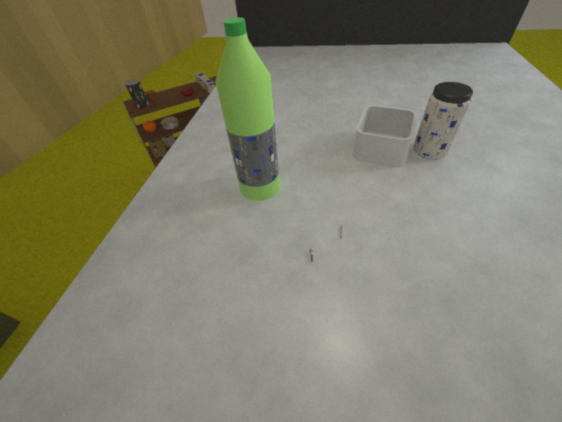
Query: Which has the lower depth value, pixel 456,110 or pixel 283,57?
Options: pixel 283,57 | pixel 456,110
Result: pixel 456,110
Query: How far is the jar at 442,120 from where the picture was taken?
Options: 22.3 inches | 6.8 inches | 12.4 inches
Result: 22.3 inches
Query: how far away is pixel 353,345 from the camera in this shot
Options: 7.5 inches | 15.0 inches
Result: 15.0 inches
